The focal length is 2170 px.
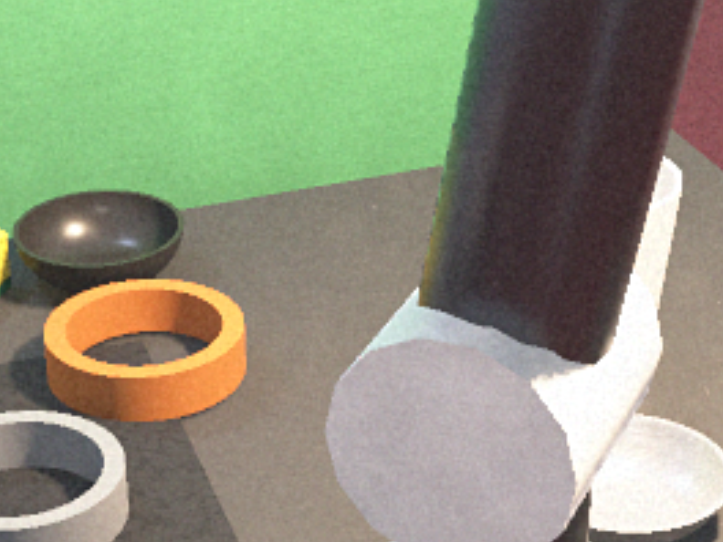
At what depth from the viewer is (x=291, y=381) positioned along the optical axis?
3.430 feet

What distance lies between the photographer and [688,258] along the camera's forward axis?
1.154 meters

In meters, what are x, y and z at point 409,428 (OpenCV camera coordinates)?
(0.016, 0.054, 0.744)

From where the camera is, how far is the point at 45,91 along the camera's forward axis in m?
1.316

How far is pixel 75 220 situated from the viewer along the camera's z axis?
116.5 centimetres

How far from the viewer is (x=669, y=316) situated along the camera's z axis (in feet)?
3.606

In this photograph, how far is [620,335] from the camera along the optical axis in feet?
2.530

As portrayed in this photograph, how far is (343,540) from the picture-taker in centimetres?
92.8

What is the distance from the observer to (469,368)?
2.373 ft

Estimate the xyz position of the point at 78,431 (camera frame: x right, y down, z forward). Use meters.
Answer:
(-0.126, 0.071, 0.957)
